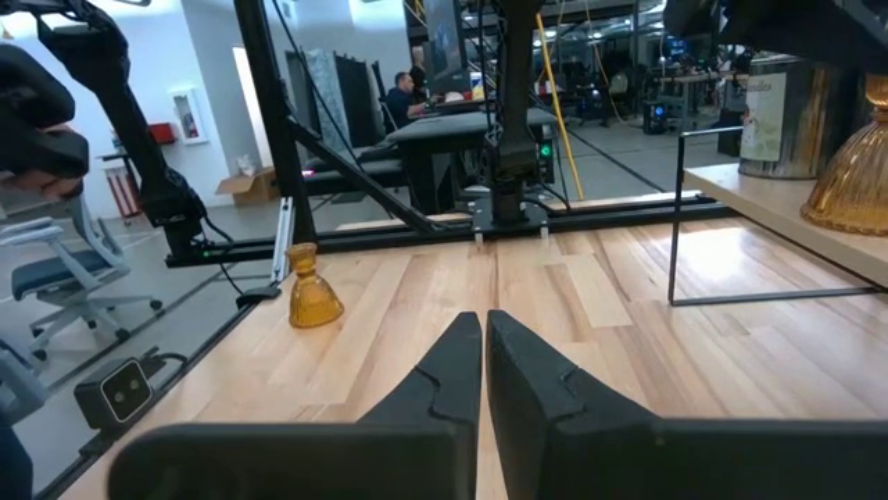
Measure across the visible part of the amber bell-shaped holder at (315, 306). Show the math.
Actual size ≈ 9.9 cm
Edge pixels: (314, 243), (316, 325)
Size in pixels = √((316 − 314)² + (325 − 243)²) = 82 px
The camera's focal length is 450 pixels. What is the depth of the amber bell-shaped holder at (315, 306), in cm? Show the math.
Distance from the camera = focal length × actual size ÷ size in pixels = 450 × 9.9 ÷ 82 = 54.3 cm
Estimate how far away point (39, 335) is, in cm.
242.9
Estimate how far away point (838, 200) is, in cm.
25.3
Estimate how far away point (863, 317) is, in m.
0.417
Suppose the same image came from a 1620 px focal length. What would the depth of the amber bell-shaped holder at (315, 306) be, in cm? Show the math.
Distance from the camera = focal length × actual size ÷ size in pixels = 1620 × 9.9 ÷ 82 = 195.6 cm
